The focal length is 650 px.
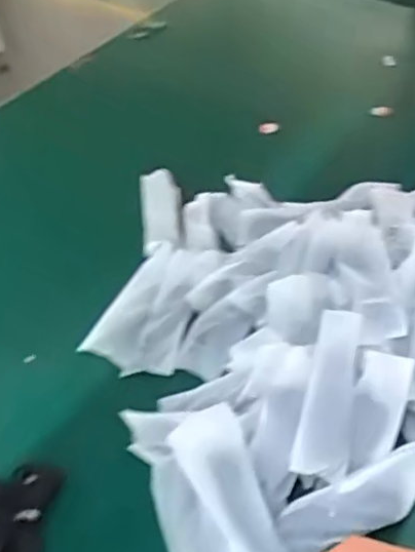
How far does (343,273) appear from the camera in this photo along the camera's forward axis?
0.67 meters

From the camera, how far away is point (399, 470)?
51.5cm

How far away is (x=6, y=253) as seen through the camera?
973 millimetres

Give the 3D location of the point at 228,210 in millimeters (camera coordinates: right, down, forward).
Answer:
(27, -82, 827)

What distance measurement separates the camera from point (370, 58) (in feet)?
4.29

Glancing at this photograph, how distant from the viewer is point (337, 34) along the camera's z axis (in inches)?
50.54

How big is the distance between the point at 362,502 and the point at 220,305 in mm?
263

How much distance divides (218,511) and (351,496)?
0.11m

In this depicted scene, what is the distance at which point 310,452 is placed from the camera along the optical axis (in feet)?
1.71

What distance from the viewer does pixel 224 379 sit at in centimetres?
62.0

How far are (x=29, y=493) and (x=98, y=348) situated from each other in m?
0.17

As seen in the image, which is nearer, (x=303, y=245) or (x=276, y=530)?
(x=276, y=530)

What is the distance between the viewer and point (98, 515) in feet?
1.93

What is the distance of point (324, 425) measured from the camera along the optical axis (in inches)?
20.85

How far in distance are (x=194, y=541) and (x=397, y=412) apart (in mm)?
198

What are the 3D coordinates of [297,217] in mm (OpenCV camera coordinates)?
(106, -69, 764)

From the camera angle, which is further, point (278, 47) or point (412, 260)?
point (278, 47)

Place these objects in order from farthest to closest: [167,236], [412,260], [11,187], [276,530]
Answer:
[11,187], [167,236], [412,260], [276,530]

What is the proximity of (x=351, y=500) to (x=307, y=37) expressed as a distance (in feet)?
3.39

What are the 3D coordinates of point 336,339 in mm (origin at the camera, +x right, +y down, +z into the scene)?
(115, 56, 573)

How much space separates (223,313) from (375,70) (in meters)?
0.84

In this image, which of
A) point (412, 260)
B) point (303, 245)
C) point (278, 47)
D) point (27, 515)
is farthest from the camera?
point (278, 47)

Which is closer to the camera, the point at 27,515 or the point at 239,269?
the point at 27,515
